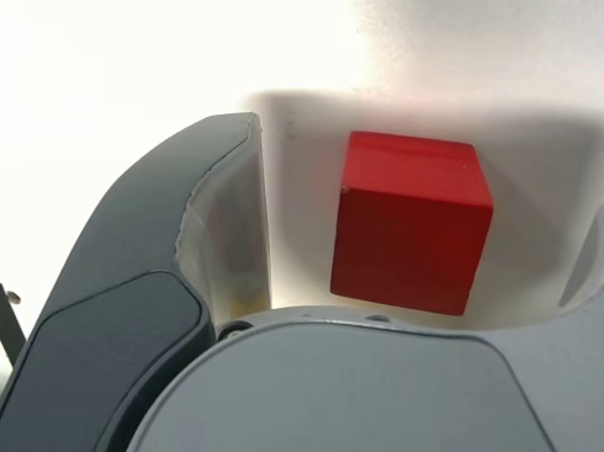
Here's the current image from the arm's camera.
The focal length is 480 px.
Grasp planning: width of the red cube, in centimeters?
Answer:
4.0 cm.
